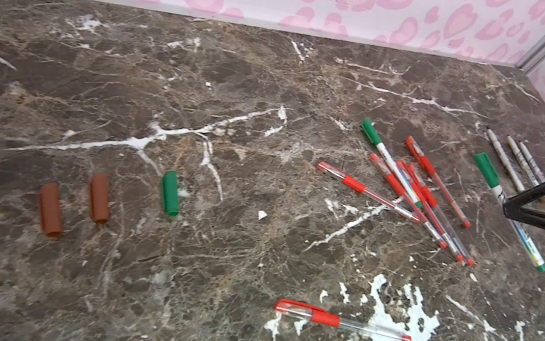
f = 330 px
Input: How do the surface at 16,76 and the surface at 453,27 compare, which is closer to the camera?
Output: It looks like the surface at 16,76 is nearer.
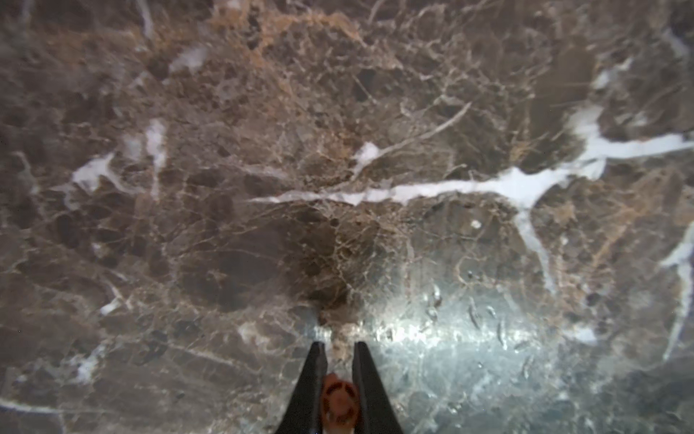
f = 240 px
Input: How do the surface at 130,281 and the surface at 360,76 compare, which is closer to the camera?
Output: It looks like the surface at 360,76 is nearer.
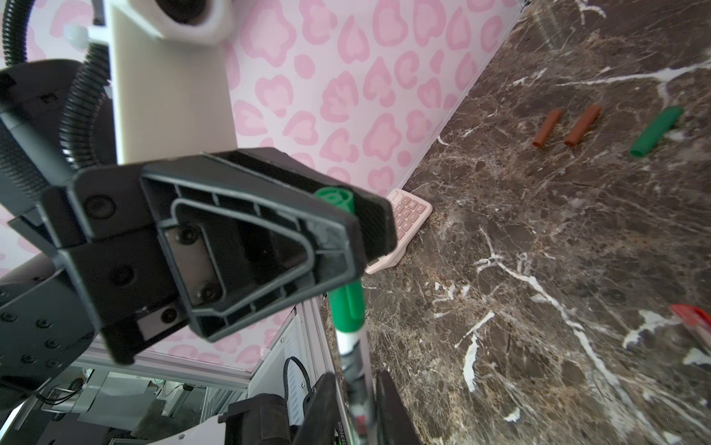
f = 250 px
Input: How do the surface at 538,148 and the surface at 384,72 compare, which is closer to the camera?
Output: It looks like the surface at 538,148 is nearer.
